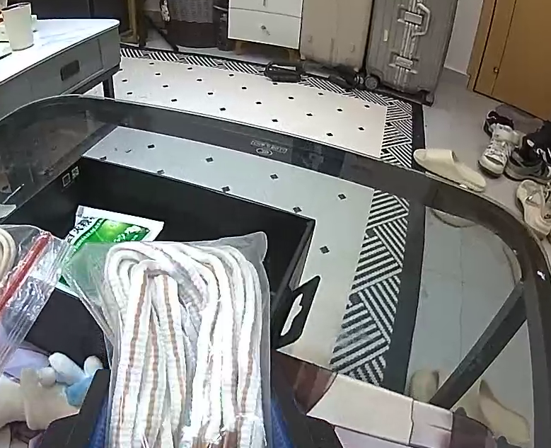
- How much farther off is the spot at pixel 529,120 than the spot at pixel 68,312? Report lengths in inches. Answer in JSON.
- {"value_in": 71.2}
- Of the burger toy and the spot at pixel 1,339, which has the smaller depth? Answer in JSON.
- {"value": null}
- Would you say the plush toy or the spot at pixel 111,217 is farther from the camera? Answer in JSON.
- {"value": "spot at pixel 111,217"}
